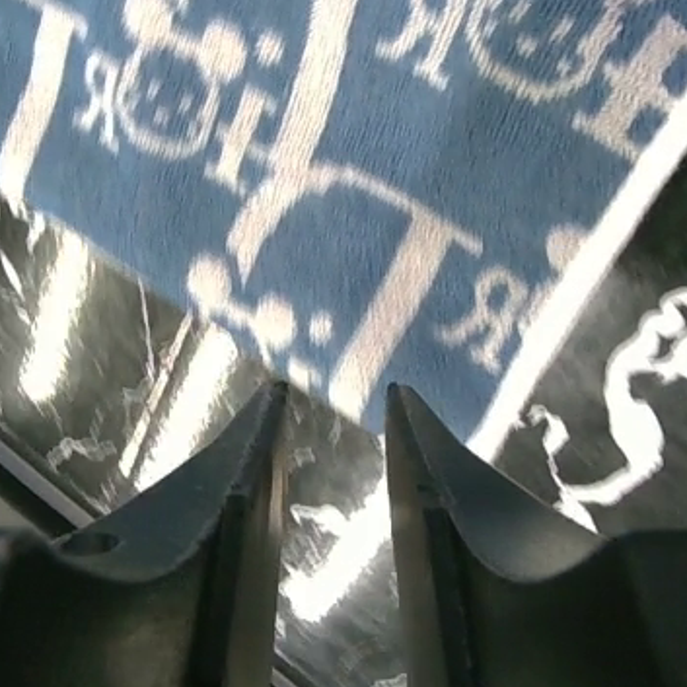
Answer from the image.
Projected onto the approach axis, the distance from the fingertips to the towel located at (364, 102) comes to 60 mm.
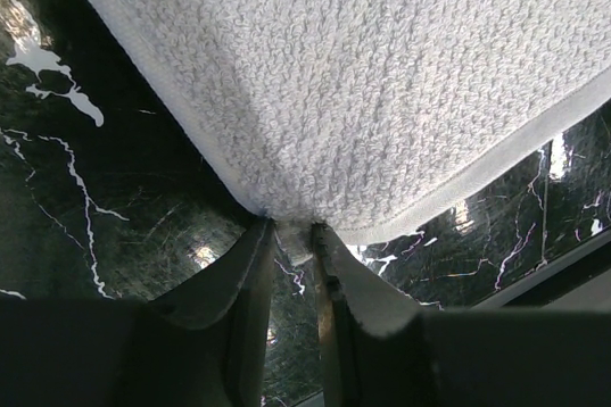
Projected onto the approach axis, the distance from the fingertips to the towel located at (360, 58) comes to 22 mm.
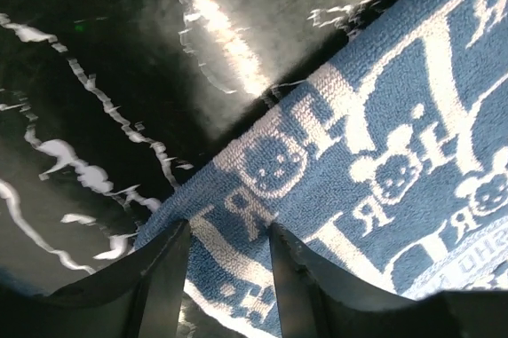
Projected onto the approach axis, the distance from the fingertips to the cloth located at (384, 161) comes to 25 mm.
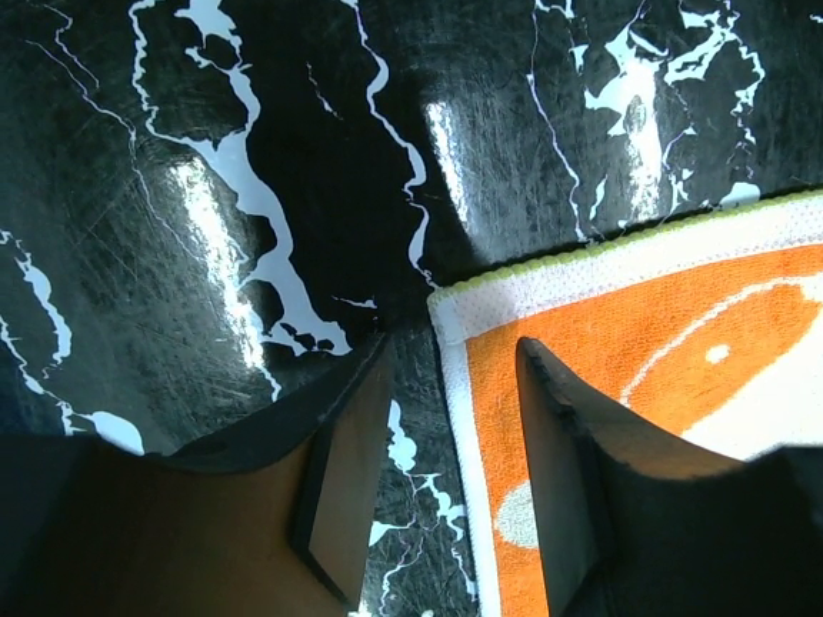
Projected onto the approach axis, the distance from the fingertips to the towel located at (750, 327) comes to 20 mm.
